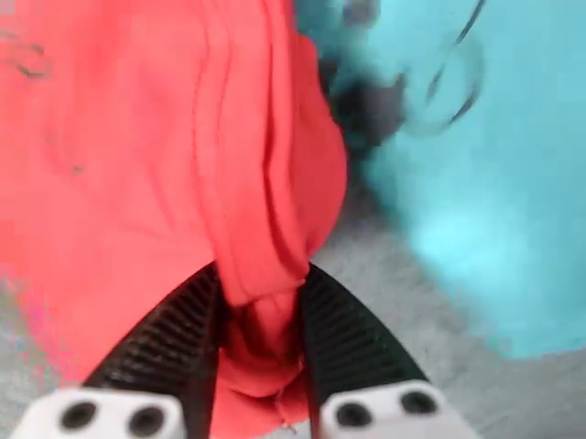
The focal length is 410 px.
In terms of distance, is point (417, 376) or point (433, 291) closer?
point (417, 376)

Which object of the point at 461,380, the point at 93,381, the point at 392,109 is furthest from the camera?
the point at 461,380

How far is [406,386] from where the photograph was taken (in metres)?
0.080

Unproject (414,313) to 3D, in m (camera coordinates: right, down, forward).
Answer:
(0.054, 0.043, 0.180)

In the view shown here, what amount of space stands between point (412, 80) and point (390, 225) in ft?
0.186

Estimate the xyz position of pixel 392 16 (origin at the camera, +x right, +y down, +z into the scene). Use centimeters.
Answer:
(3.1, -6.0, 12.6)

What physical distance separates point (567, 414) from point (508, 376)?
0.038 metres

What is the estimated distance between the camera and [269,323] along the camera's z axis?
4.55 inches

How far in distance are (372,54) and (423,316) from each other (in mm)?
111

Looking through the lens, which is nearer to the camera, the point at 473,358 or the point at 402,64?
the point at 402,64

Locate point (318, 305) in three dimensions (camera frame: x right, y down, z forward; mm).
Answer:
(8, 24, 111)

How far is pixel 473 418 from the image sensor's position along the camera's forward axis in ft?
0.651

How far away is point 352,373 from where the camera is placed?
0.286ft

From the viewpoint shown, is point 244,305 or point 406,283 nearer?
point 244,305

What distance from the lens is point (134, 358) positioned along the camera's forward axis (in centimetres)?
8.7

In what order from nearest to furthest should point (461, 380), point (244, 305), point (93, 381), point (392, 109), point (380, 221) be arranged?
point (93, 381) < point (244, 305) < point (392, 109) < point (380, 221) < point (461, 380)

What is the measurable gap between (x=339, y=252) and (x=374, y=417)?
0.331 ft

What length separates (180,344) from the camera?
93mm

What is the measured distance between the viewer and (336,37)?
13.2 cm

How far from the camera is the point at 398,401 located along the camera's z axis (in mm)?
77

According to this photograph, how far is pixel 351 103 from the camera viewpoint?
0.140 meters

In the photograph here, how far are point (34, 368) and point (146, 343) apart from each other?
160mm

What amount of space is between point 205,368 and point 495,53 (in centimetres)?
12.3
